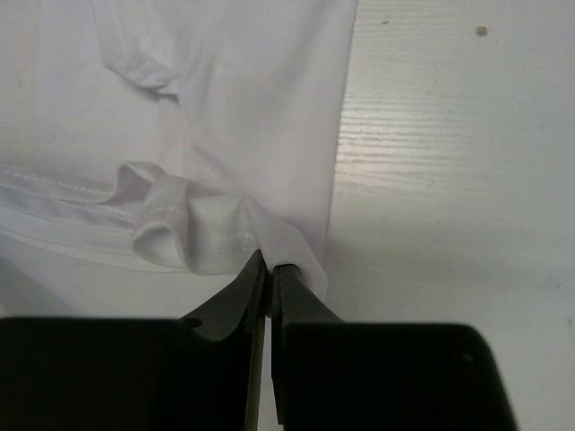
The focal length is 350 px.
Compute the depth of the spot at <138, 285> in camera coordinates.
Answer: Approx. 25.7 cm
Compute the depth of the spot at <452, 160> in camera coordinates.
Answer: Approx. 21.0 cm
Compute the depth of the spot at <380, 287> in camera coordinates.
Answer: Approx. 22.4 cm
Compute the depth of the spot at <359, 30> in camera coordinates.
Answer: Approx. 21.2 cm
